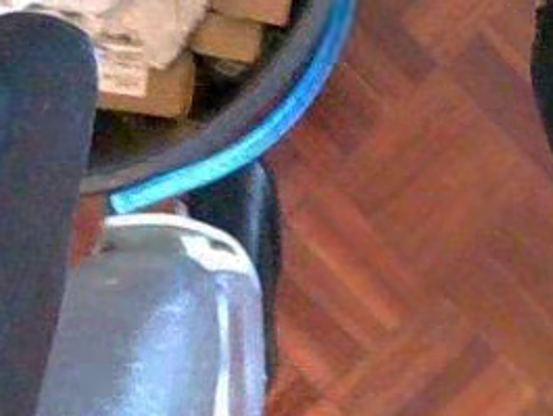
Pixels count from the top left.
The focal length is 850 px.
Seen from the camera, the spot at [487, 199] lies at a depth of 61.5cm.
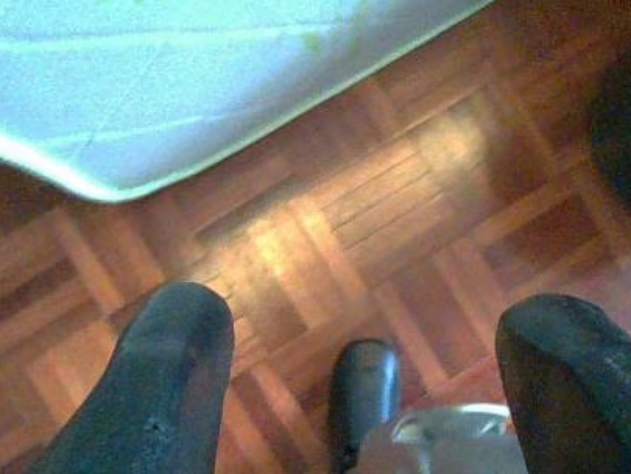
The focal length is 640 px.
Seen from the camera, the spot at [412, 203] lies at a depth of 65.9cm.
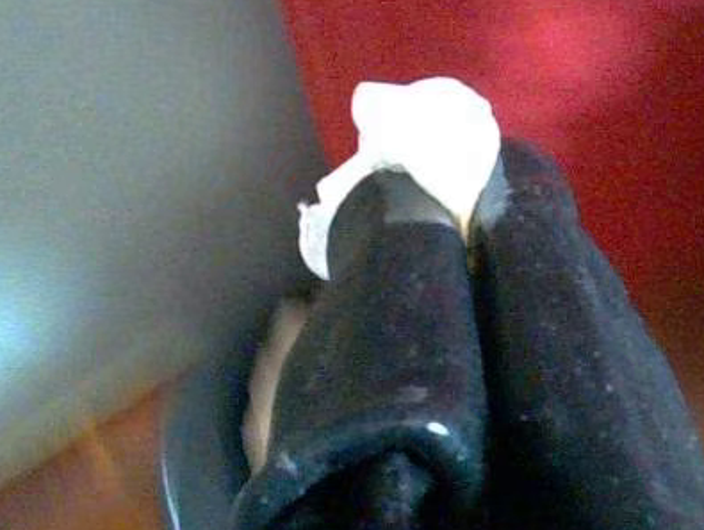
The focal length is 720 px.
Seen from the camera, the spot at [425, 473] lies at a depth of 5.5cm.
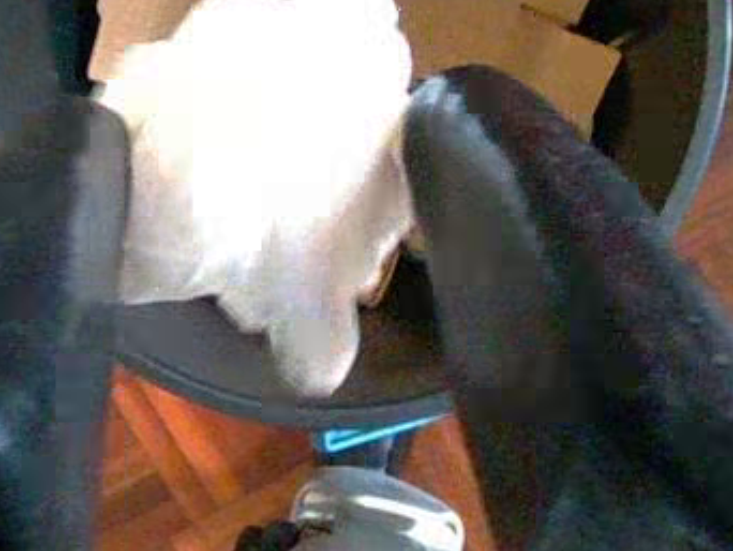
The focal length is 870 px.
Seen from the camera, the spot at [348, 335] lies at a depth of 10.9cm.
